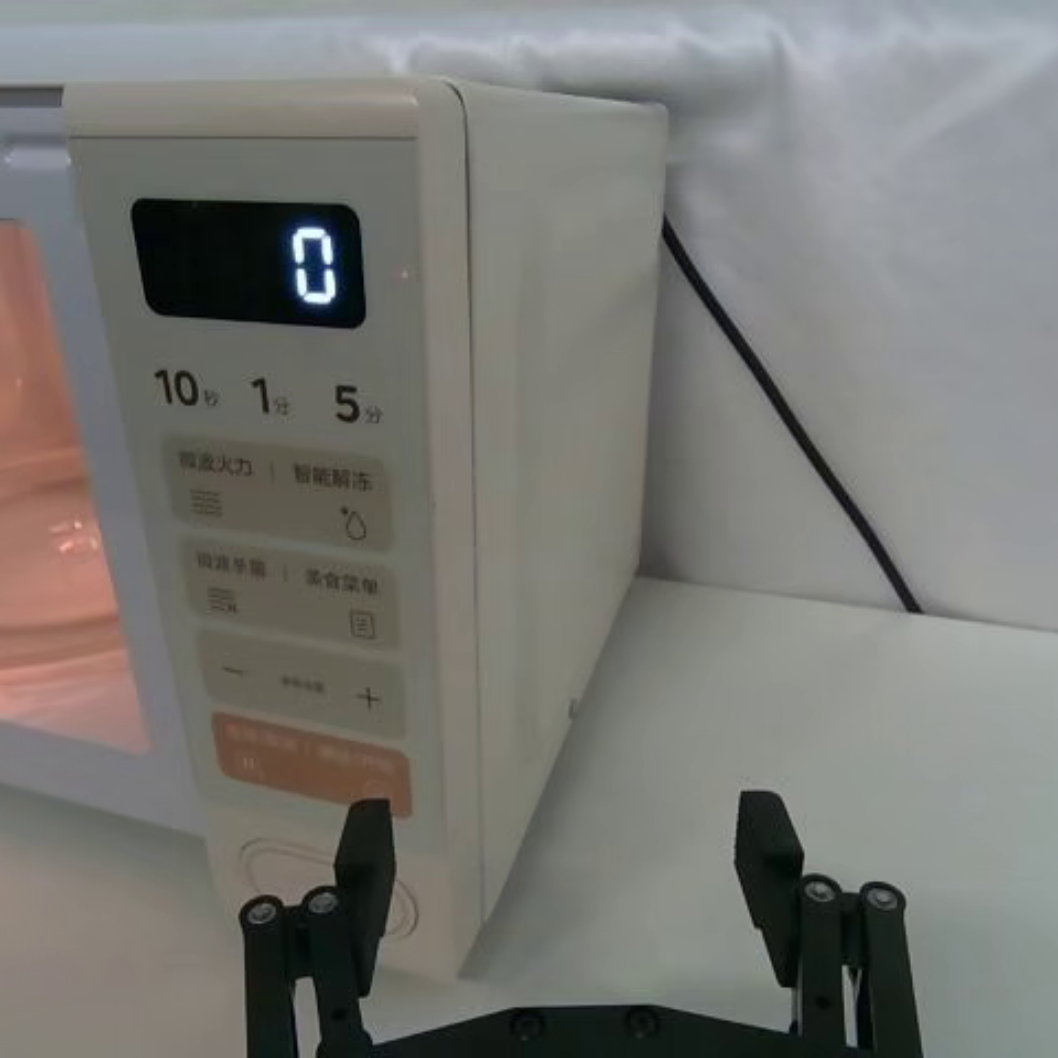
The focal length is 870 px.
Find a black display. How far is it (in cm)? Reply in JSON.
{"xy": [247, 265], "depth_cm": 17.7}
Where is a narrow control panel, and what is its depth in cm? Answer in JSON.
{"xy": [272, 508], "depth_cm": 20.1}
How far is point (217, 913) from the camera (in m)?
0.299
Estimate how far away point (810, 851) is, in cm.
32.8
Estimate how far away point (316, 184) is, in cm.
16.6
